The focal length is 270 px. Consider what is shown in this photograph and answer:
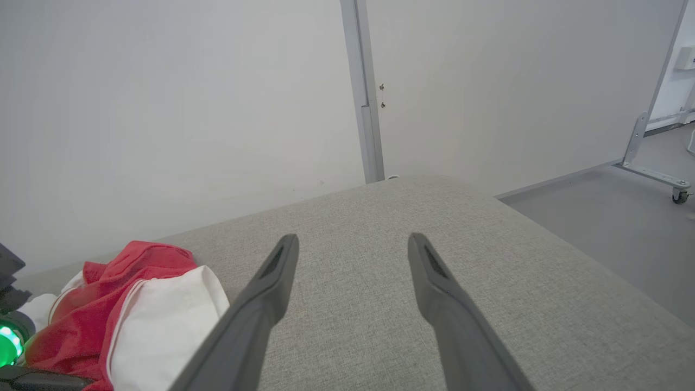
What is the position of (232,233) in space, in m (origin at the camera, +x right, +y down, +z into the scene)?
(-0.156, 0.054, 0.369)

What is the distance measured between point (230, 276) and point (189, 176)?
29.5 cm

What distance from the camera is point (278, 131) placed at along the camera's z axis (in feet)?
1.678

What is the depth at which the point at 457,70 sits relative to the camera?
588 millimetres

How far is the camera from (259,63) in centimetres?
45.5

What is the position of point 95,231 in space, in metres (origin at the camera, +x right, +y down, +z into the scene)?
(-0.470, 0.070, 0.488)

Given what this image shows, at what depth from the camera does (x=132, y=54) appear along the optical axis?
396mm

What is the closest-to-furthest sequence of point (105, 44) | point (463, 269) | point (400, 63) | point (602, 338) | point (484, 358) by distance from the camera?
point (484, 358) < point (602, 338) < point (463, 269) < point (105, 44) < point (400, 63)

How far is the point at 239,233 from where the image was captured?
366mm

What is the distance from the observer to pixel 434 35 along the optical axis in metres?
0.542

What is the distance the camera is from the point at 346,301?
24.0cm

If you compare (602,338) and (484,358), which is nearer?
(484,358)

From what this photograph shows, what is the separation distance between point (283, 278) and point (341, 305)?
16.7 centimetres

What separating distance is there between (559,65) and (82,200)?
1.065 m

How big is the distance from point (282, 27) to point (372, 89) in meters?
0.205

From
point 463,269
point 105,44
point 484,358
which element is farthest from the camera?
point 105,44

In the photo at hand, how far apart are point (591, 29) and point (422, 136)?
19.58 inches

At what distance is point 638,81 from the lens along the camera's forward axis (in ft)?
2.364

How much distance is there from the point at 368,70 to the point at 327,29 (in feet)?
0.366

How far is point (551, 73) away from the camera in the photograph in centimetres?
64.6

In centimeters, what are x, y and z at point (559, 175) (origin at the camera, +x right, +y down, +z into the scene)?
(65.3, -5.7, 80.2)

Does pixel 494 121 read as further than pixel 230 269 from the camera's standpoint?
Yes
